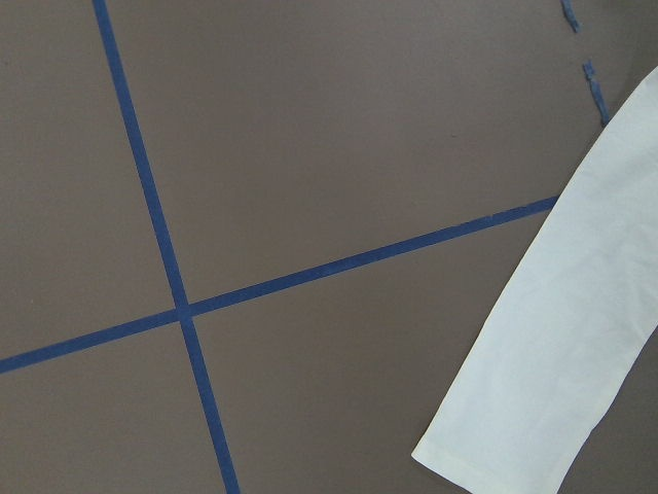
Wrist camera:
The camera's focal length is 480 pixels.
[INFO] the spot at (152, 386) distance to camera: 0.369 m
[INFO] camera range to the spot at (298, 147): 0.400 m
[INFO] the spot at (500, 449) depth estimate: 0.389 m
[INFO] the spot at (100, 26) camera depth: 0.392 m
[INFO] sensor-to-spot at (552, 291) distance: 0.408 m
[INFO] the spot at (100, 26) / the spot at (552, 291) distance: 0.438 m
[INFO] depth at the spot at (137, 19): 0.396 m
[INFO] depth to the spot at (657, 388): 0.409 m
